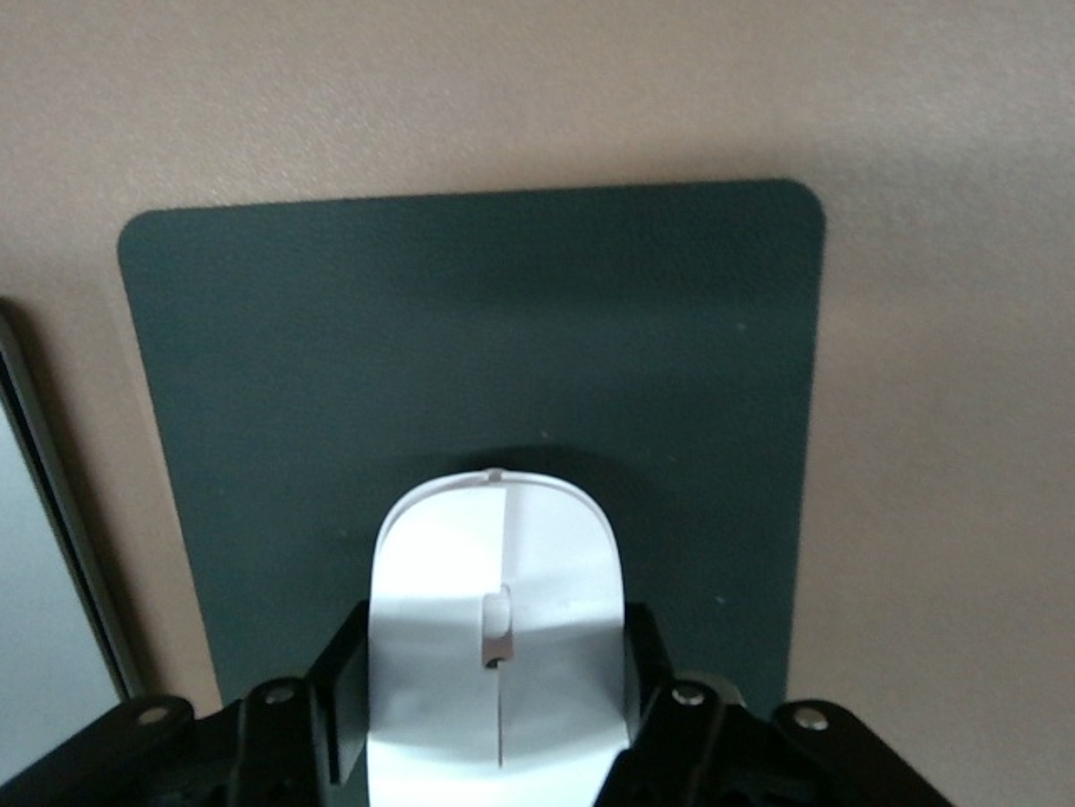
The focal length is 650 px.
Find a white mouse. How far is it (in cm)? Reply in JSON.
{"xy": [498, 580], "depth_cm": 13.1}
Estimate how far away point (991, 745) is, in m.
0.19
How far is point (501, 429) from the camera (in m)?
0.16
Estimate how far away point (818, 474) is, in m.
0.17
